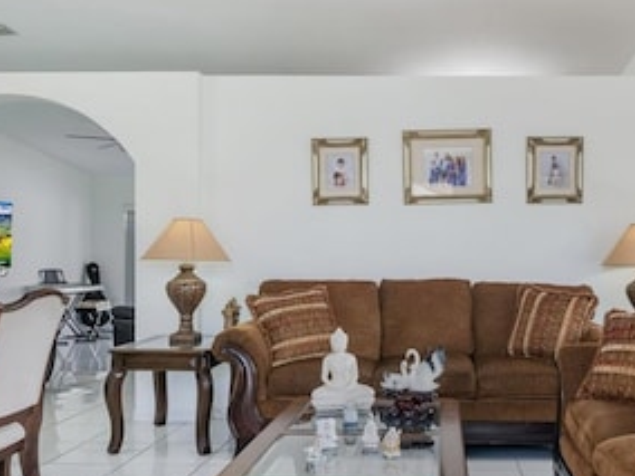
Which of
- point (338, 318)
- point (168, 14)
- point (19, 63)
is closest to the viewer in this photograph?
point (338, 318)

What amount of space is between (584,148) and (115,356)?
3266mm

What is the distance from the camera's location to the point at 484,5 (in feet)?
16.1

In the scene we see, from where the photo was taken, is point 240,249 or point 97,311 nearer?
point 240,249

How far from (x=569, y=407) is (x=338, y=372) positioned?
3.24ft

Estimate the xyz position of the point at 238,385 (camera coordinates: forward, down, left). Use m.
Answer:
(3.86, 0.78, 0.40)

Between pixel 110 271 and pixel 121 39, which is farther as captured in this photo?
pixel 110 271

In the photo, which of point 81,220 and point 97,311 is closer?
point 97,311

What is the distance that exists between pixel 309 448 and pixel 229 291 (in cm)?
290

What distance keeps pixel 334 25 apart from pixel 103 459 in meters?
3.35

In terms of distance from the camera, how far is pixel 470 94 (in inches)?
194

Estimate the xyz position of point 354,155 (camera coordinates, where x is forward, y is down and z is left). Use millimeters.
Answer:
(5036, -565, -275)

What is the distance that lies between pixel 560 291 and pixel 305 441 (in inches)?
87.9

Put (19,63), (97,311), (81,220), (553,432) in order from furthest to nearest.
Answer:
1. (81,220)
2. (97,311)
3. (19,63)
4. (553,432)

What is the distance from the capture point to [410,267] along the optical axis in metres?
4.96

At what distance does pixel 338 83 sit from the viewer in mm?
5084

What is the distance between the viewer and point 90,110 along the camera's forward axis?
17.3 feet

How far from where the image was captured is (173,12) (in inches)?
212

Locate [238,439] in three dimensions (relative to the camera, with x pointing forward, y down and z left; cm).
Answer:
(384, 105, 40)

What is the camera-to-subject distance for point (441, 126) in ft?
16.2

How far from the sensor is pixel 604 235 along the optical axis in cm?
472

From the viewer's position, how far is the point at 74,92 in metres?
5.28

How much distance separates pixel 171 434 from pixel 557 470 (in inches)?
99.5
